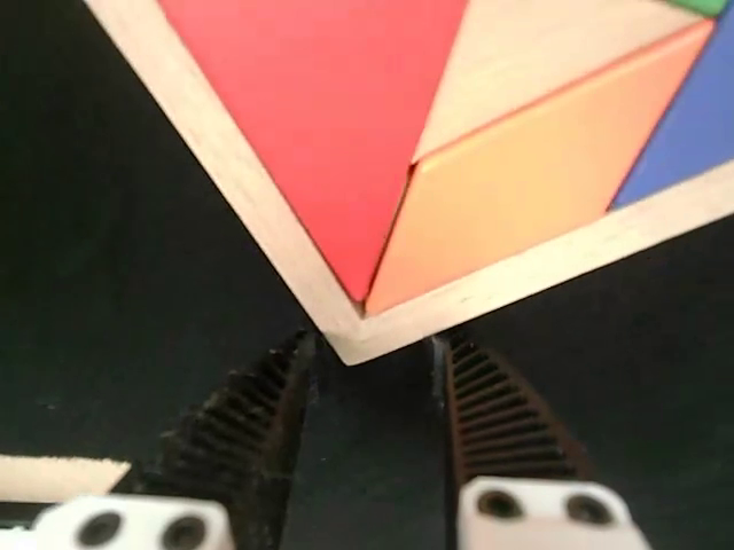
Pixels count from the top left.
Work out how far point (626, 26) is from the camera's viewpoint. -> About 9.3 cm from the camera.
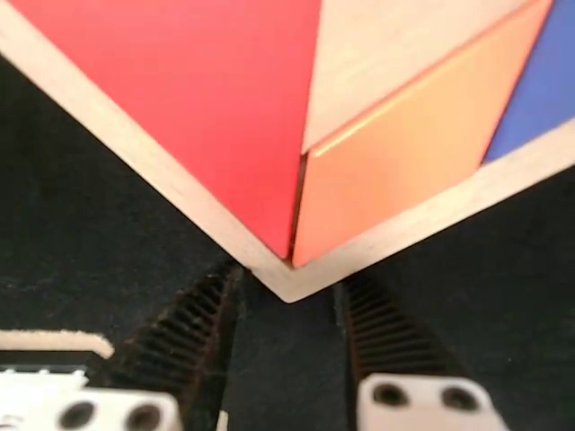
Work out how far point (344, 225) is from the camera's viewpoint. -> About 10.8 cm from the camera.
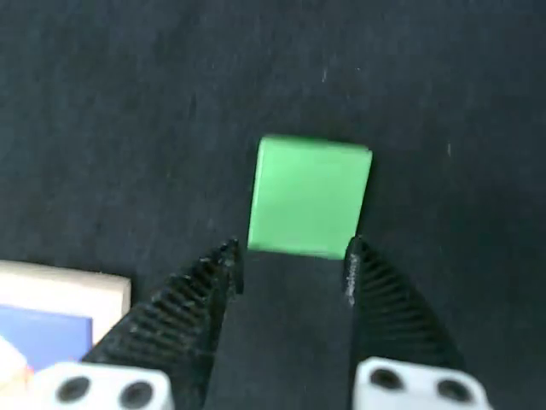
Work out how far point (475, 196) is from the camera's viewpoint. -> About 13.6 cm from the camera.
